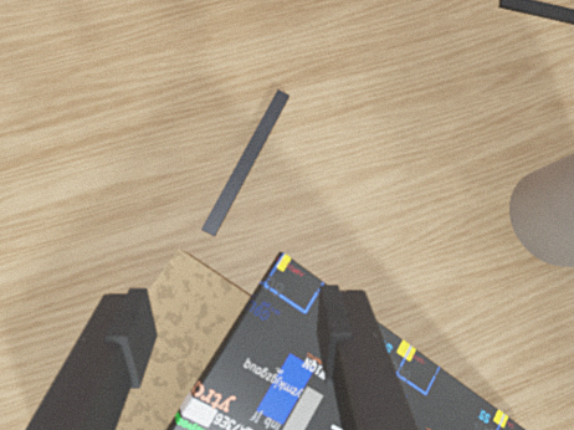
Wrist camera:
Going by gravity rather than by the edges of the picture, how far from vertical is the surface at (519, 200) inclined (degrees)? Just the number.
4
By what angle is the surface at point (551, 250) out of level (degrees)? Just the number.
86
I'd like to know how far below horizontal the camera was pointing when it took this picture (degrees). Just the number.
77
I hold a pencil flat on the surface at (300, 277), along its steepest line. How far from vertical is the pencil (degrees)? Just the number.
68
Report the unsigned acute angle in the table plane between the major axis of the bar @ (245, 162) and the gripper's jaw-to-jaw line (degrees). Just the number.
62
